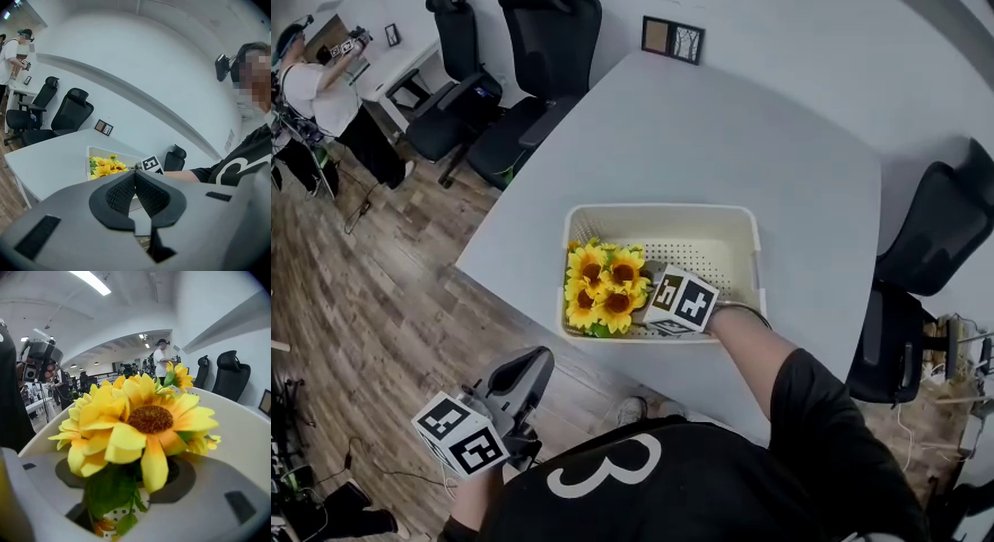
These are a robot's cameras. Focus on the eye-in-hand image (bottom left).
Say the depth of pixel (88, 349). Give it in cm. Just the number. 244.9
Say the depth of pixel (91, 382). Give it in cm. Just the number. 301.8
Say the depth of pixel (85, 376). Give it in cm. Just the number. 284.1
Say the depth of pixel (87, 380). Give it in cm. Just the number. 291.2
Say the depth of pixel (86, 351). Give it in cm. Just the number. 252.9
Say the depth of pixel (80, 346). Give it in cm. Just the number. 240.8
